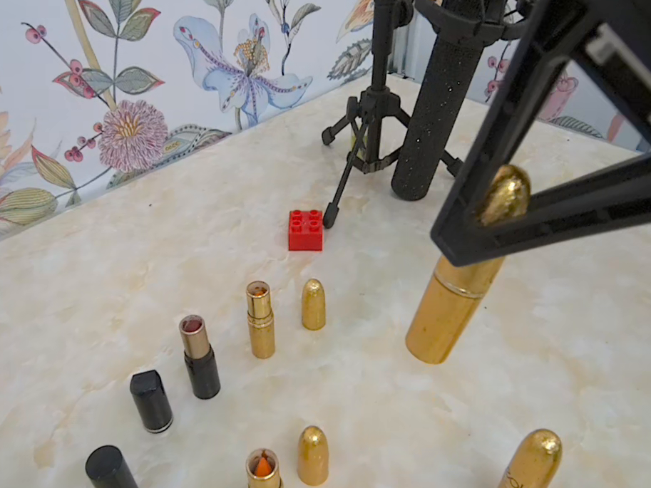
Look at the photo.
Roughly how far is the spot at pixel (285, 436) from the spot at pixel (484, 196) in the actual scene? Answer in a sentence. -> Measured in 3D, the distance from the spot at pixel (285, 436) to the spot at pixel (484, 196) is 215 mm.
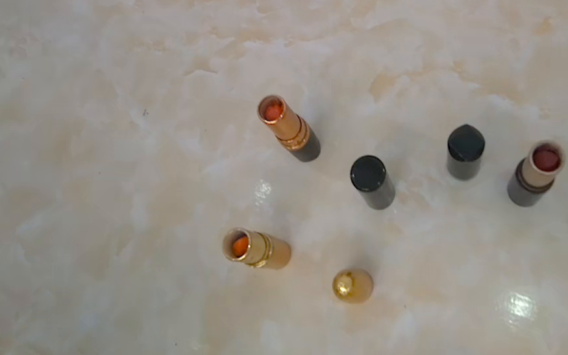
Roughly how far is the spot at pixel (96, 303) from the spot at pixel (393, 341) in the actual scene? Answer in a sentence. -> Measured in 3D, the distance from the spot at pixel (96, 303) to the spot at pixel (393, 341) is 205 mm.
